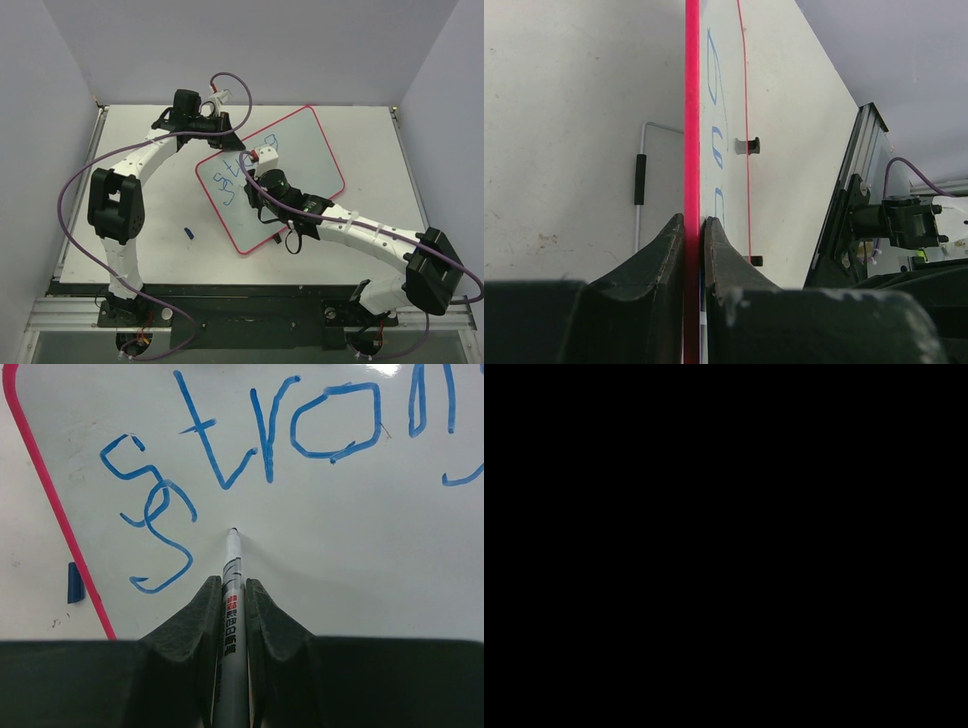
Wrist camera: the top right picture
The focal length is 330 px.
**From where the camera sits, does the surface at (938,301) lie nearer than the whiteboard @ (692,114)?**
nope

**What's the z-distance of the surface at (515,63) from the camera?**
~27.2 cm

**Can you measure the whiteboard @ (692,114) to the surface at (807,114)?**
~49.0 cm

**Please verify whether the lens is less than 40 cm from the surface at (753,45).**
nope

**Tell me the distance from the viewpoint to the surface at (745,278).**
~7.9 cm

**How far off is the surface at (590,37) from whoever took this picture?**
~32.4 cm

